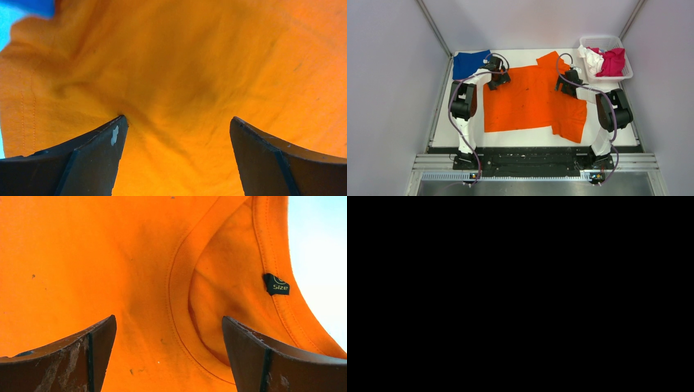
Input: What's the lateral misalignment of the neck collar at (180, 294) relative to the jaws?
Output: right 1.0 centimetres
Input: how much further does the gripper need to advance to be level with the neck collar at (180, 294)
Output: ~2.0 centimetres
